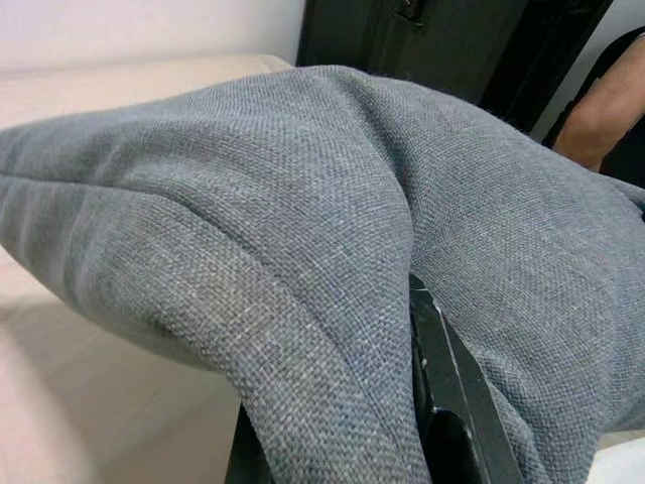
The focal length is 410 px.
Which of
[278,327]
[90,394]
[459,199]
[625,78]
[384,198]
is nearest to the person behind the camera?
[278,327]

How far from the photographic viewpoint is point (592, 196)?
0.136 m

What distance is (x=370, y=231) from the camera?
75 millimetres

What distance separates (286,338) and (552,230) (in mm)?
90

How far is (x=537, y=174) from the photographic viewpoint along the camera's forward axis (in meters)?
0.129

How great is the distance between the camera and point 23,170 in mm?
140

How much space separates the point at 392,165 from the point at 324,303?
0.195 feet

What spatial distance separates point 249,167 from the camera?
80 mm

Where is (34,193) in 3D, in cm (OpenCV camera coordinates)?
(-9.1, -1.5, 12.9)

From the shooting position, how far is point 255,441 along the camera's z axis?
59 mm

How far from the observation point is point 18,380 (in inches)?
14.74

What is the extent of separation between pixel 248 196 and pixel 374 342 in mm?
33

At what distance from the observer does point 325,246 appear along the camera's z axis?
69 millimetres

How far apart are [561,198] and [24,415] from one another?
43.9 cm

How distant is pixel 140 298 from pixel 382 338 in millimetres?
40

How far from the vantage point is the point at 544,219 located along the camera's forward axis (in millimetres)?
116

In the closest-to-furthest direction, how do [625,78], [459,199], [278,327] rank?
[278,327]
[459,199]
[625,78]

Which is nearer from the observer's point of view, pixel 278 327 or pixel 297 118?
pixel 278 327

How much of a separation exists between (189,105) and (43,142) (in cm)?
6.2

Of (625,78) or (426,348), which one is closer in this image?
(426,348)

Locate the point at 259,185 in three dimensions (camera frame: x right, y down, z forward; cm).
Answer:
(-1.2, -1.0, 7.6)

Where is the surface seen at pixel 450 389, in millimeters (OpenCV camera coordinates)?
(20, 24, 66)
